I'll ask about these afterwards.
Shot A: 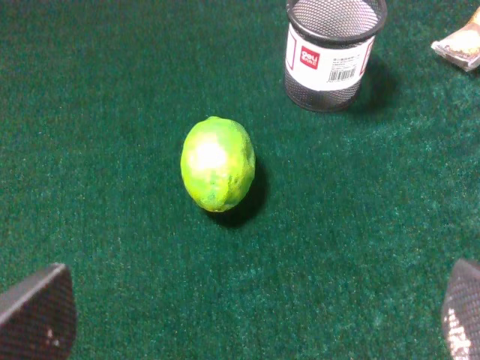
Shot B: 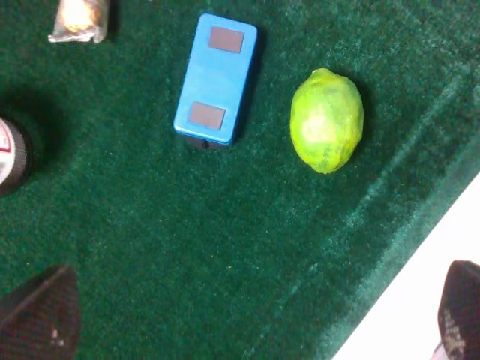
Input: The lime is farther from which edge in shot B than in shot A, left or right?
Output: left
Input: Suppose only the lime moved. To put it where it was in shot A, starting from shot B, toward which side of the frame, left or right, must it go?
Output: left
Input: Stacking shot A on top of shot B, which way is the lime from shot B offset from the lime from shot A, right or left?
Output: right
